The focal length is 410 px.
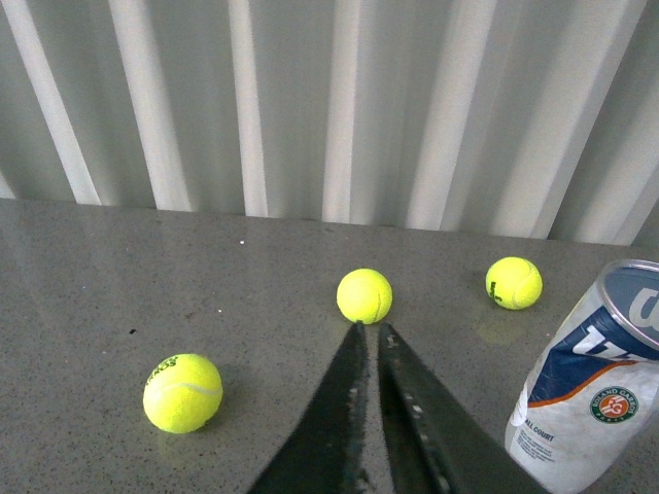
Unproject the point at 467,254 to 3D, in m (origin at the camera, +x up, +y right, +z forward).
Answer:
(-0.003, 0.223, 0.660)

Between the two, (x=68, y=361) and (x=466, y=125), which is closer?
(x=68, y=361)

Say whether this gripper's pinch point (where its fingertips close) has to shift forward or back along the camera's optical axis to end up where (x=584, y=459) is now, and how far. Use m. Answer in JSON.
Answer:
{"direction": "forward", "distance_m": 0.208}

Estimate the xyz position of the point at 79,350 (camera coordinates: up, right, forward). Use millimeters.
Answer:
(-108, -275, 449)

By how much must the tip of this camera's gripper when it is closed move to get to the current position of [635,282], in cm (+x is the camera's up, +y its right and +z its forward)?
(0.1, 20.2, 17.8)

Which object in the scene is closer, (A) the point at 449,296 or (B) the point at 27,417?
(B) the point at 27,417

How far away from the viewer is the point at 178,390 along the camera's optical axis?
34.8cm

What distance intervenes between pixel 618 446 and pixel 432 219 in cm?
44.8

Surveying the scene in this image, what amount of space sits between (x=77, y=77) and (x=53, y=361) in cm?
42.3

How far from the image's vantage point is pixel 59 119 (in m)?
0.622

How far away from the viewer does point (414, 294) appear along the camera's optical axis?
56.5cm

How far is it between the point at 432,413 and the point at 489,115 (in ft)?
2.045

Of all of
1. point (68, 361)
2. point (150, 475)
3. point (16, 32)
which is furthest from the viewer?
point (16, 32)

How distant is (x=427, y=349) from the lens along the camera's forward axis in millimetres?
483

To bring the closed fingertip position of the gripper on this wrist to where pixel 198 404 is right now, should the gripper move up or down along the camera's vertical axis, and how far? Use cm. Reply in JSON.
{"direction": "down", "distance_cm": 11.1}

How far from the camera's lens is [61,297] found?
1.698 ft

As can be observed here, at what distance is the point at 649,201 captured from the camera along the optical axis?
66.3cm

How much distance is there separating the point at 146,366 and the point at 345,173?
0.398 meters

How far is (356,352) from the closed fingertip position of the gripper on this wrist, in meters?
0.016

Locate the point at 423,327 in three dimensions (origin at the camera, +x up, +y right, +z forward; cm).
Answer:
(-9.3, 11.8, 51.2)

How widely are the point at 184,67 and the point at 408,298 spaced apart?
46.0 cm

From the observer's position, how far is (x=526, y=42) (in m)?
0.552

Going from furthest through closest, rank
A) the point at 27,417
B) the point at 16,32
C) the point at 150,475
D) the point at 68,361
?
the point at 16,32 > the point at 68,361 > the point at 27,417 > the point at 150,475

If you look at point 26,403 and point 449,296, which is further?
point 449,296

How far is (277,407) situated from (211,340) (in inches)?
4.77

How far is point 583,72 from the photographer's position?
0.556m

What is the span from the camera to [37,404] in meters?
0.390
